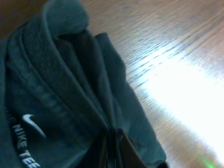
Which way and how far, horizontally and vertically, to line the fingers up with the collar at column 50, row 98?
A) right: 5 cm and up: 1 cm B) left: 5 cm and up: 1 cm
Answer:
B) left: 5 cm and up: 1 cm
